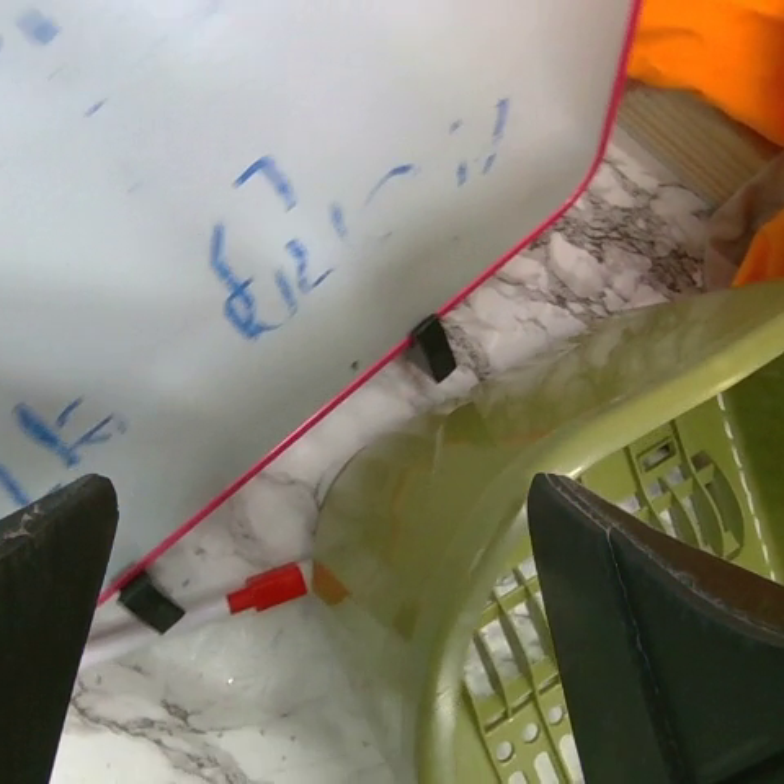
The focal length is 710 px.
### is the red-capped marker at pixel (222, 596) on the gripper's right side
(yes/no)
no

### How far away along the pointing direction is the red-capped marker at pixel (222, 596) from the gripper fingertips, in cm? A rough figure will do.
5 centimeters

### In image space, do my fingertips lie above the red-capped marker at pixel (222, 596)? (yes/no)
yes

